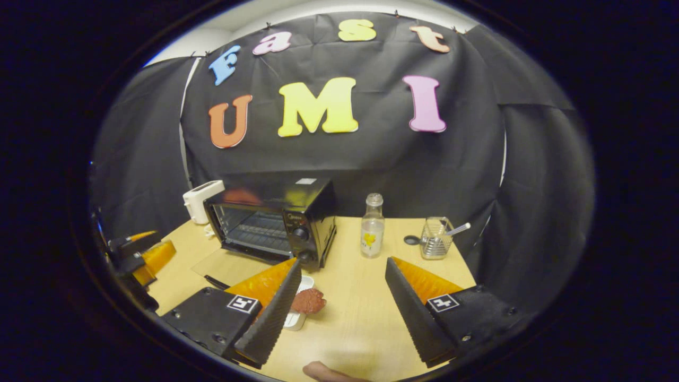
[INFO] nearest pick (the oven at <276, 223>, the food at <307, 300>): The food
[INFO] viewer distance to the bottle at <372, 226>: 40 centimetres
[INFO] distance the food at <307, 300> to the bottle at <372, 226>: 25 centimetres
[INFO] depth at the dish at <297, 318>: 21 centimetres
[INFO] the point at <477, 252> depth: 66 centimetres
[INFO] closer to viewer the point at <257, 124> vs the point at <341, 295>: The point at <341, 295>
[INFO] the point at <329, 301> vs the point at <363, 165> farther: The point at <363, 165>
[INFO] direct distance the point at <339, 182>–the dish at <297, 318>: 60 centimetres
